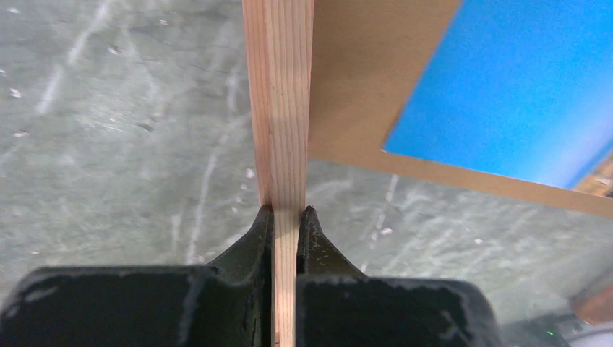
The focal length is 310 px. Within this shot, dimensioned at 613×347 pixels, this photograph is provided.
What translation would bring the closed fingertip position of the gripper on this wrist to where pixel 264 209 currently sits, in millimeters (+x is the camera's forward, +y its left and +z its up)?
(-16, 11, 3)

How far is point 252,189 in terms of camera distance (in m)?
0.19

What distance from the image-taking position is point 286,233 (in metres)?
0.11

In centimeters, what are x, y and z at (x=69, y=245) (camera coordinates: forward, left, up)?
(18.7, 14.4, -4.2)

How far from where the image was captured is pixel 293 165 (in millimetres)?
117

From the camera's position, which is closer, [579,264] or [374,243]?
[374,243]

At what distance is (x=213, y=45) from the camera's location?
13.7 centimetres

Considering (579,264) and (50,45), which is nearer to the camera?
(50,45)

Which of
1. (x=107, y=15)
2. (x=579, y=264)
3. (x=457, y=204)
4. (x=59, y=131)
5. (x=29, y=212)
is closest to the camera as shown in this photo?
(x=107, y=15)

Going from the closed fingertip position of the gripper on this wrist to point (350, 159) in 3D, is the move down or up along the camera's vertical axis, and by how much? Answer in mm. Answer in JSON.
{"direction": "up", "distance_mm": 27}

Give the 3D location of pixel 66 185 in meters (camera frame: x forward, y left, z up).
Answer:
(0.163, 0.126, -0.005)

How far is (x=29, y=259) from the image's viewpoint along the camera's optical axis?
18.7cm

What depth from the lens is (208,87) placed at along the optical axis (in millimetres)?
148

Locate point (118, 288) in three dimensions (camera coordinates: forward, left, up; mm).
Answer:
(33, 20, -12)

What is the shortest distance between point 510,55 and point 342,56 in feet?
0.33

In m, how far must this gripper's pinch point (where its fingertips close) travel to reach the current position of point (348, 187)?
0.07

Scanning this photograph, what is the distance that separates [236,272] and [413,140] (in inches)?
6.04

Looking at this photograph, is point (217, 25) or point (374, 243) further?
point (374, 243)

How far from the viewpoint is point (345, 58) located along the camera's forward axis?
15.1cm

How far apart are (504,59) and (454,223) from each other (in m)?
0.14

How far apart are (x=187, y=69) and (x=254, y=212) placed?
10.0 centimetres

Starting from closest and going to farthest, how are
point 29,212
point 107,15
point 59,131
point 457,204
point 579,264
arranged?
point 107,15 → point 59,131 → point 29,212 → point 457,204 → point 579,264

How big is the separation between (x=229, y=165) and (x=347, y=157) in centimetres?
7.0

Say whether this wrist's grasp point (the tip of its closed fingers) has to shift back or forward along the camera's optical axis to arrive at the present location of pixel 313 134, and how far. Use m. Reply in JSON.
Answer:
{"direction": "forward", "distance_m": 0.024}

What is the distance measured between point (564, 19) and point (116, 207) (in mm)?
269

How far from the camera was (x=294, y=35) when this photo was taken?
9.0 cm

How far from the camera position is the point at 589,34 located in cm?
17.6
